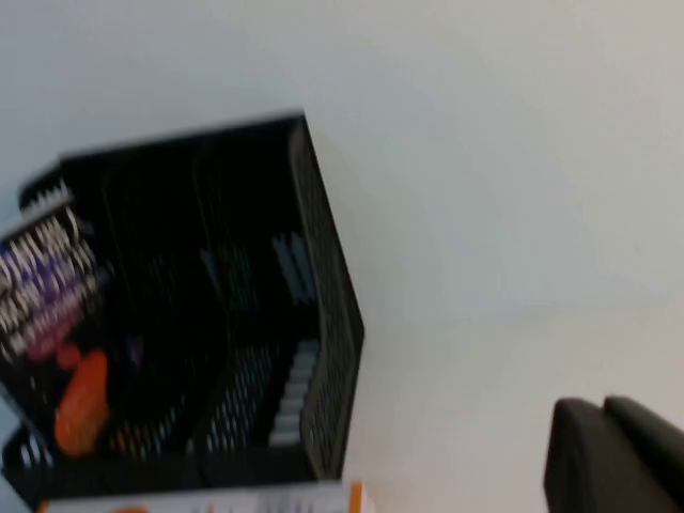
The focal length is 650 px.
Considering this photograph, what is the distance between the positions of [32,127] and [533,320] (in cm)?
52.2

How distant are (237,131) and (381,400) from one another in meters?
0.277

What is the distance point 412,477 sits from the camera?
0.515m

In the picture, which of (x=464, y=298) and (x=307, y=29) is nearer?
(x=307, y=29)

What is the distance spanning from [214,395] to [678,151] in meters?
0.439

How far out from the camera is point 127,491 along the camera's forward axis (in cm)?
49.7

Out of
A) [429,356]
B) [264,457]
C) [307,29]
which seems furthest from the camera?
[429,356]

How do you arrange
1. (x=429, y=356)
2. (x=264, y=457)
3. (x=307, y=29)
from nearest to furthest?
(x=264, y=457) < (x=307, y=29) < (x=429, y=356)

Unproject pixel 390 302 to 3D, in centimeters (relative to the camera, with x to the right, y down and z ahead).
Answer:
(5.3, 3.4, 68.1)

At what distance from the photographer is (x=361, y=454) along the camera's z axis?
1.801ft

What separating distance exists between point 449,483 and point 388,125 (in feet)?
0.998

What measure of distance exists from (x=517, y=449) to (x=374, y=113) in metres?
0.305

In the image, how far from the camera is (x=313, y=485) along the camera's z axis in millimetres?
474

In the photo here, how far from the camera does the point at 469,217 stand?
0.614 meters

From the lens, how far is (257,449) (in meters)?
0.458

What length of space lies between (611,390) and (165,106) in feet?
1.516

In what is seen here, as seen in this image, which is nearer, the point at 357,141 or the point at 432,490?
the point at 432,490

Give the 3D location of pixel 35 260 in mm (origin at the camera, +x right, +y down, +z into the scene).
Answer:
(-243, -8, 523)

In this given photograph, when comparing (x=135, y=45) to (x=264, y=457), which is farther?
(x=135, y=45)

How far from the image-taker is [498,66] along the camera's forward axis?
53.6 centimetres

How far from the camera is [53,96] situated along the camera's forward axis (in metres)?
0.600

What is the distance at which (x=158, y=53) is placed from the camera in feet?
1.859

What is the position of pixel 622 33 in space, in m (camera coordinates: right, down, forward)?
(0.221, -0.185, 0.511)
